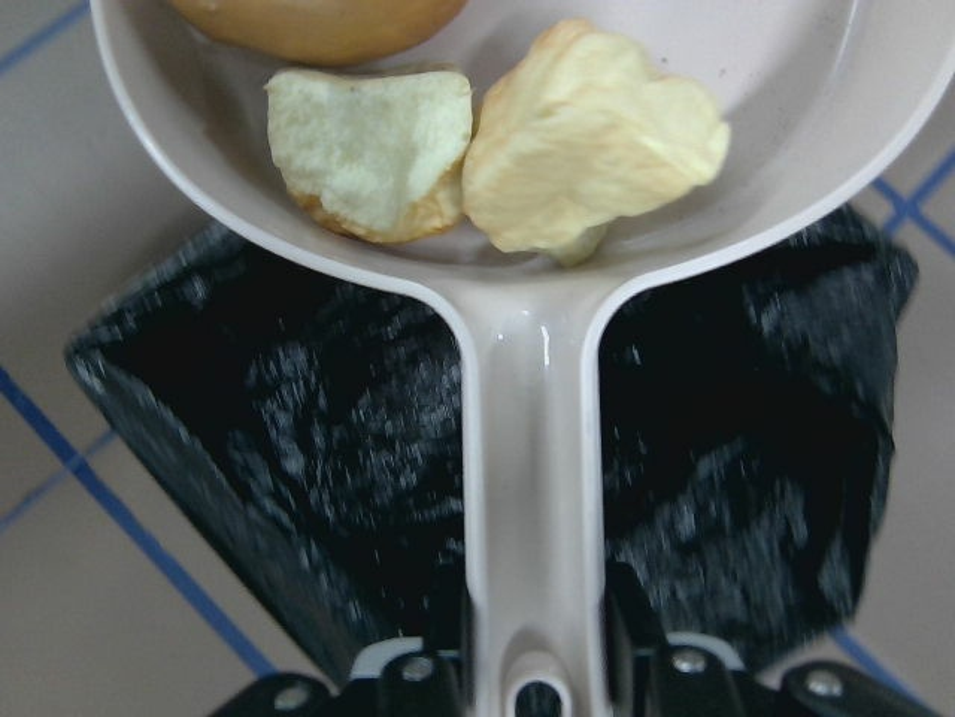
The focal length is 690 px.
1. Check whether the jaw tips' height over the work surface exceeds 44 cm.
no
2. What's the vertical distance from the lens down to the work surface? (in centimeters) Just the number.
38.4
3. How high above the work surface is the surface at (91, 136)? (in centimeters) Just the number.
0.0
